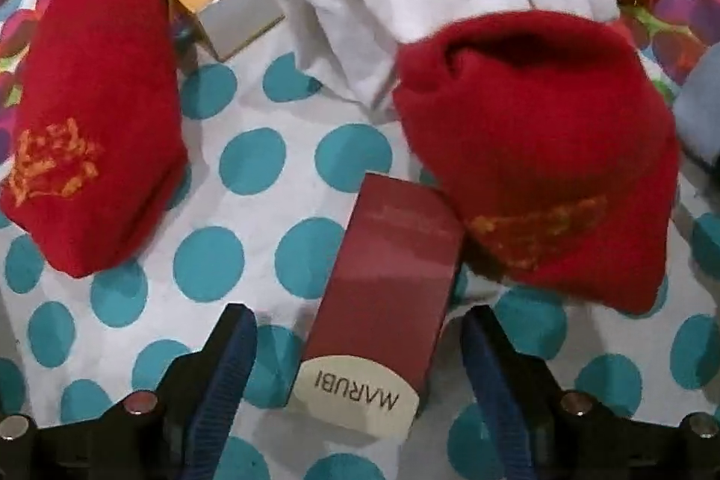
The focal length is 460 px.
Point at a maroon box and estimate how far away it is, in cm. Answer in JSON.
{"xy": [371, 343], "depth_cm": 9.7}
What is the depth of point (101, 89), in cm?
11.7
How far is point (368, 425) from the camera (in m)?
0.090
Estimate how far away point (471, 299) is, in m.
0.126
